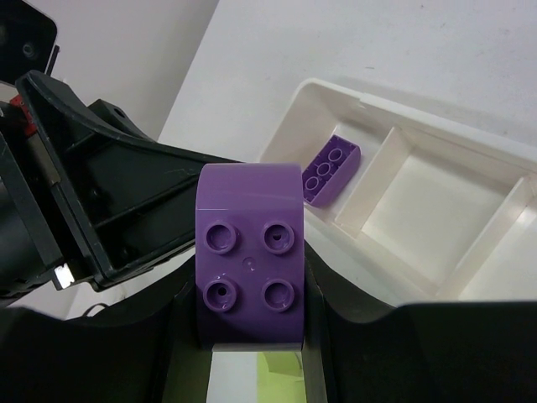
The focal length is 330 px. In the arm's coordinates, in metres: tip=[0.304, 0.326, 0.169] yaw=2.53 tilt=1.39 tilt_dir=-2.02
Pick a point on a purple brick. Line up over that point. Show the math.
Purple brick: pixel (248, 203)
Spot straight below the gripper: (396, 291)
Error right in the image ≈ 0.039 m (measured in the arm's xy plane; from this camera angle, the point appears left of the landing spot)
Error up in the image ≈ -0.007 m (measured in the arm's xy plane; from this camera angle, the point appears above the landing spot)
Image right, in the arm's axes = (cos(yaw), sin(yaw)) = (cos(2.53), sin(2.53)) = (-0.819, 0.574)
Image up, in the arm's axes = (-sin(yaw), cos(yaw)) = (-0.574, -0.819)
Move = error right × image right + error up × image up = 0.039 × (-0.819, 0.574) + (-0.007) × (-0.574, -0.819) = (-0.028, 0.028) m
Target = tip + move = (0.304, 0.326) + (-0.028, 0.028) = (0.276, 0.354) m
Distance to move = √((-0.028)² + 0.028²) = 0.040 m
Already lined up (within 0.02 m)? 0.040 ≥ 0.02, so no
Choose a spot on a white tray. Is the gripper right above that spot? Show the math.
White tray: pixel (435, 213)
Spot straight below the gripper: (396, 291)
Error right in the image ≈ 0.041 m
Error up in the image ≈ 0.048 m
Image right, in the arm's axes = (cos(yaw), sin(yaw)) = (cos(2.53), sin(2.53)) = (-0.819, 0.574)
Image up, in the arm's axes = (-sin(yaw), cos(yaw)) = (-0.574, -0.819)
Move = error right × image right + error up × image up = 0.041 × (-0.819, 0.574) + 0.048 × (-0.574, -0.819) = (-0.061, -0.016) m
Target = tip + move = (0.304, 0.326) + (-0.061, -0.016) = (0.243, 0.310) m
Distance to move = √((-0.061)² + (-0.016)²) = 0.063 m
Lined up (within 0.02 m)? 0.063 ≥ 0.02, so no
